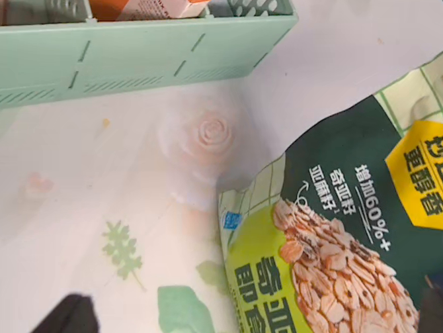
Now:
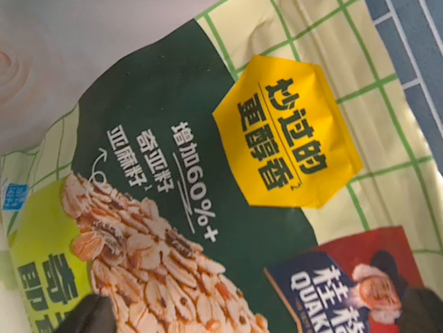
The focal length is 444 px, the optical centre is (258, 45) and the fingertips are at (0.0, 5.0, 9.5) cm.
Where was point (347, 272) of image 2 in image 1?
out of view
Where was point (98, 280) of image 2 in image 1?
[297, 277]
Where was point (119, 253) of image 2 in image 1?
[314, 258]
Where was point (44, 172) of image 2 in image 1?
[257, 201]
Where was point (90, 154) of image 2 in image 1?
[295, 185]
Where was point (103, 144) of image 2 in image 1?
[306, 178]
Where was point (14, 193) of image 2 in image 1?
[231, 218]
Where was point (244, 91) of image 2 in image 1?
[408, 144]
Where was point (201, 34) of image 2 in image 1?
[377, 105]
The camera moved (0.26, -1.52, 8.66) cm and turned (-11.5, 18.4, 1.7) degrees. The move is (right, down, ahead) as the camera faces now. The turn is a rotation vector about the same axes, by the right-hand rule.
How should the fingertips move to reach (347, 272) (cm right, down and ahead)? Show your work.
In image 1: out of view, so can't triangulate
Depth by eye: about 13.5 cm
Right of the camera: about 2.7 cm
Down from the camera: about 6.4 cm
From the fingertips = (right, down, depth) - fingertips = (2.7, 6.4, 13.5) - (0.0, 5.0, 9.5) = (2.7, 1.4, 4.0) cm
If I closed now, would that point be between the fingertips? no
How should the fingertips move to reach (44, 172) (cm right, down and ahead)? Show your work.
In image 1: (257, 201)
Lens distortion: small
With the camera's turn undone = (257, 201) rotated by (11.5, -18.4, -1.7) degrees = (116, 113)
Parallax in x = 116 - 44 = 72 px
Pixels from centre = 116 - 258 = -142 px
Depth = (focal length * move right - pixels from centre * move ahead) / parallax = (444 * 0.26 - (-142) * 8.66) / 72 = (115.44 - (-1229.72)) / 72 = 1345.16 / 72 = 18.7 cm
Right of the camera: about -8.9 cm
Down from the camera: about 4.9 cm
From the fingertips = (right, down, depth) - fingertips = (-8.9, 4.9, 18.7) - (0.0, 5.0, 9.5) = (-8.9, -0.1, 9.2) cm
If I closed now, would that point be between the fingertips? no
